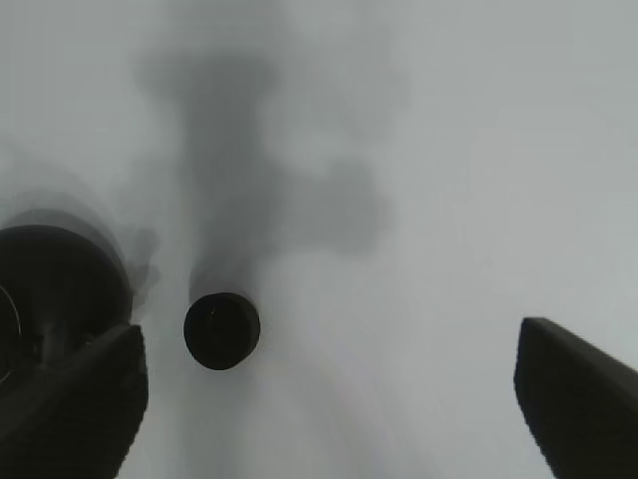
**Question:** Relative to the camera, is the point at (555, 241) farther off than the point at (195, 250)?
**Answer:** no

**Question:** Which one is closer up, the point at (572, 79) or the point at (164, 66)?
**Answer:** the point at (572, 79)

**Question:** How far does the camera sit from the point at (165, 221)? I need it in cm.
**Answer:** 35.9 centimeters

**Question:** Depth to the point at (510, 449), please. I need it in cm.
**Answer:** 29.7 centimeters

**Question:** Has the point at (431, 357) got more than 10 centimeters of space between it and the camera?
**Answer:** yes

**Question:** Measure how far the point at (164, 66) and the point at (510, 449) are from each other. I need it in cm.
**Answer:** 34.1 centimeters

